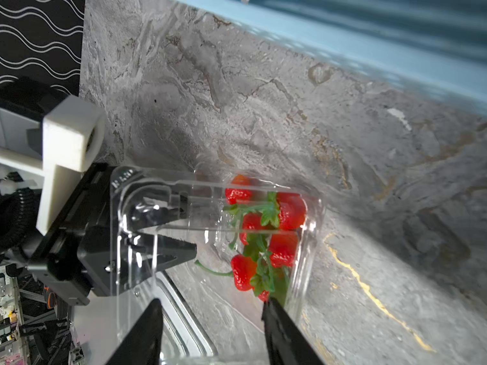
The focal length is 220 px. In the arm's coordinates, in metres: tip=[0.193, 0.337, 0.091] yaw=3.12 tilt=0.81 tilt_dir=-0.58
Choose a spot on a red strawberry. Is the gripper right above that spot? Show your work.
Red strawberry: at (283, 244)
Spot straight below the gripper: (284, 266)
Offset right in the image ~ -0.001 m
Offset up in the image ~ 0.013 m
Image right, in the arm's axes = (cos(yaw), sin(yaw)) = (cos(3.12), sin(3.12)) = (-1.000, 0.022)
Image up, in the arm's axes = (-sin(yaw), cos(yaw)) = (-0.022, -1.000)
Move = offset right * image right + offset up * image up = -0.001 * (-1.000, 0.022) + 0.013 * (-0.022, -1.000) = (0.001, -0.013) m
Goal = tip + move = (0.193, 0.337) + (0.001, -0.013) = (0.194, 0.324) m
Distance to move = sqrt(0.001**2 + (-0.013)**2) = 0.013 m
Lined up (within 0.02 m)? 0.013 < 0.02, so yes
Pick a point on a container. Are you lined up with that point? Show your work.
Container: at (221, 313)
Spot straight below the gripper: (284, 266)
Offset right in the image ~ -0.074 m
Offset up in the image ~ -0.073 m
Image right, in the arm's axes = (cos(yaw), sin(yaw)) = (cos(3.12), sin(3.12)) = (-1.000, 0.022)
Image up, in the arm's axes = (-sin(yaw), cos(yaw)) = (-0.022, -1.000)
Move = offset right * image right + offset up * image up = -0.074 * (-1.000, 0.022) + (-0.073) * (-0.022, -1.000) = (0.076, 0.071) m
Goal = tip + move = (0.193, 0.337) + (0.076, 0.071) = (0.269, 0.408) m
Distance to move = sqrt(0.076**2 + 0.071**2) = 0.104 m
Lined up (within 0.02 m)? 0.104 >= 0.02, so no
